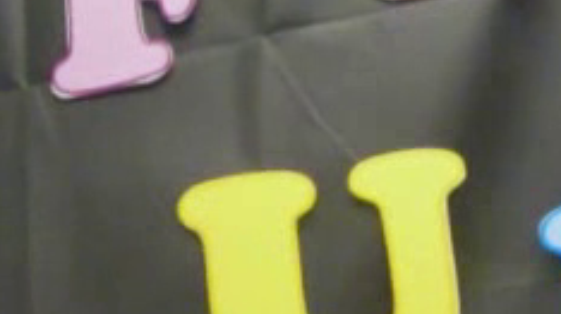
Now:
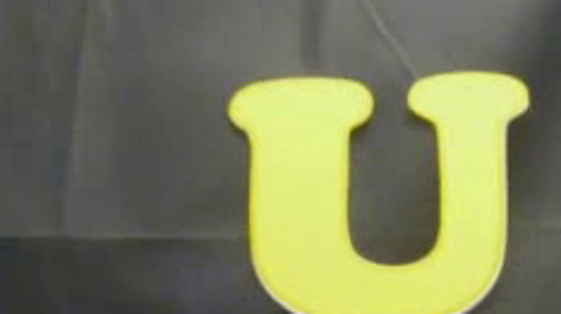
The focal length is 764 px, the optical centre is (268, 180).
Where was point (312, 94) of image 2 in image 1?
[256, 188]
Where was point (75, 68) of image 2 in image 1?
[23, 181]
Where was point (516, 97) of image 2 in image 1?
[453, 169]
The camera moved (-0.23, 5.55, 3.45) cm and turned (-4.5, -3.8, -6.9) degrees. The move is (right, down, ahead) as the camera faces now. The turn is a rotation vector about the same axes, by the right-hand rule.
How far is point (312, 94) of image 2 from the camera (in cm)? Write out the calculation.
Same point in image 1: (256, 188)
Lens distortion: too large to triangulate
Depth by eye ≈ 96.4 cm
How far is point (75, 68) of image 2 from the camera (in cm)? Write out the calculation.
Same point in image 1: (23, 181)
Lens distortion: too large to triangulate
Depth by eye ≈ 108.2 cm
